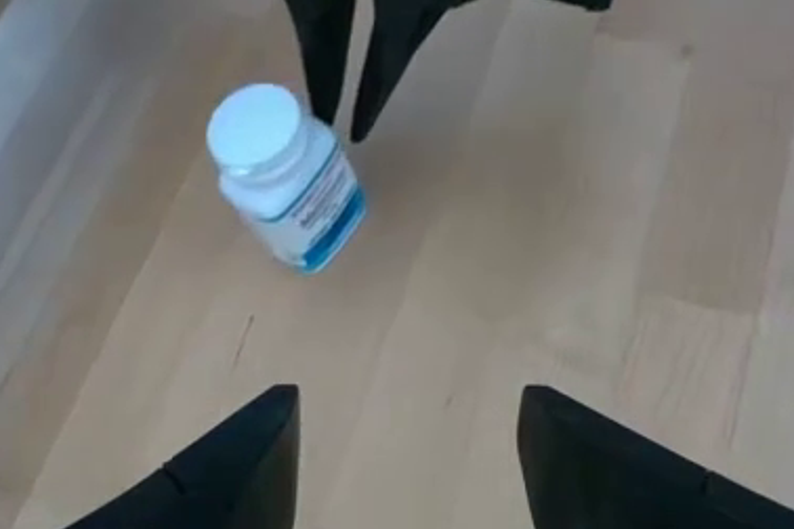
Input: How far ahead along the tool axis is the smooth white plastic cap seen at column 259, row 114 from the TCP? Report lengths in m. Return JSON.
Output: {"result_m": 0.179}
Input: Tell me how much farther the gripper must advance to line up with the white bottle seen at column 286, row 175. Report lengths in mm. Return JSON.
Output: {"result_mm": 171}
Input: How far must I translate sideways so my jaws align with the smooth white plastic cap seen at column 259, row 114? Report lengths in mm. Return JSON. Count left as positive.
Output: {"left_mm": 45}
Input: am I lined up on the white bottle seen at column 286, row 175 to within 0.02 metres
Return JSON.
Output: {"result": false}
